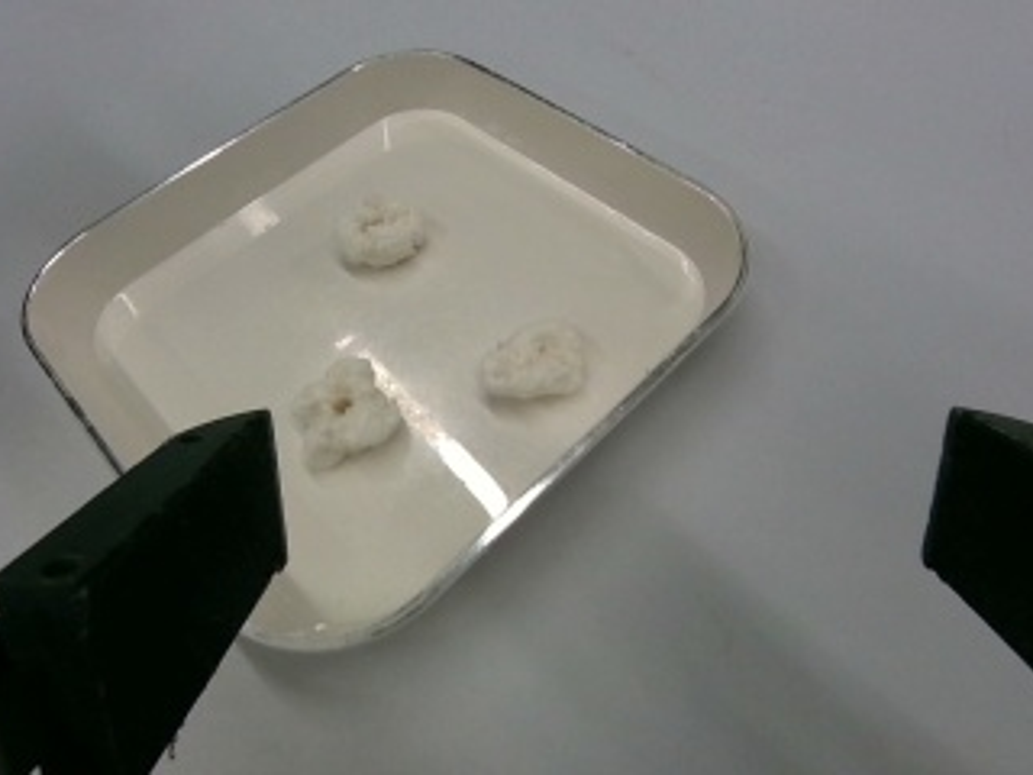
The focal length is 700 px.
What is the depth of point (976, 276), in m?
0.184
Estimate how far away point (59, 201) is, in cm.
23.3
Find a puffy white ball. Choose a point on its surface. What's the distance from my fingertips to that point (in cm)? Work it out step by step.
Where the fingertips would meet: at (593, 427), depth ≈ 11.2 cm
Puffy white ball: at (347, 414), depth ≈ 16.2 cm
Ahead = object depth - fingertip depth = 16.2 - 11.2 = 5.0 cm
Right of the fingertips ≈ -5.3 cm
Down from the fingertips ≈ 0.0 cm
Straight-line distance = sqrt(ahead^2 + right^2 + down^2) = sqrt(5.0^2 + (-5.3)^2 + 0.0^2) = 7.3 cm
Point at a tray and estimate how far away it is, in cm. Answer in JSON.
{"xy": [198, 305], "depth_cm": 19.9}
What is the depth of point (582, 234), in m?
0.200
